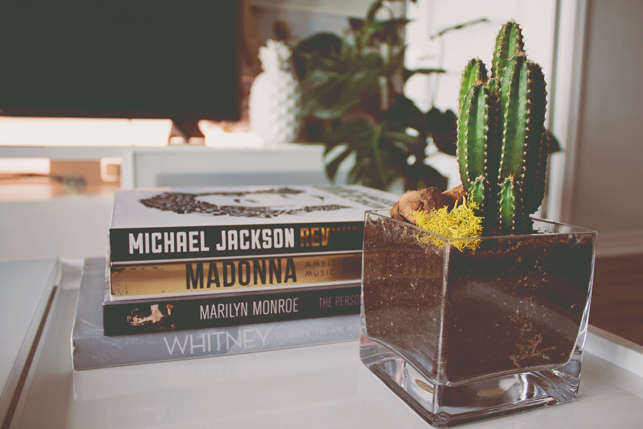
Let me check the distance from the black book spine near (x=228, y=310) to the hardcover book near (x=187, y=341). Report lengths in mm. A rough figure will do. Digits only.
Answer: 33
Find the depth of the black book spine near (x=228, y=310). Report lengths in mm. A rough figure will do. Digits only.
Answer: 393
Now determine: the square glass vase or the hardcover book near (x=187, y=341), which is farther from the camera?
Answer: hardcover book
Let me know the depth of the stack of books. Report lengths in mm. A rough figure will do. Digits only.
Answer: 394
camera to the white book cover near (x=238, y=221) distance pls
Report lengths in mm. A rough figure will do. Digits only.
Answer: 400
From where this photo was taken, how far away is the surface at (x=525, y=67), in mm? A rough figure will do. Digits only.
Answer: 316
In the actual world, the white book cover near (x=238, y=221) is how far from the square glass vase near (x=476, y=317), in mm? A rough figure will do. Digits only.
Answer: 173
Seen from the camera, which is farther off, the surface at (x=420, y=256) or the surface at (x=339, y=265)?
Answer: surface at (x=339, y=265)
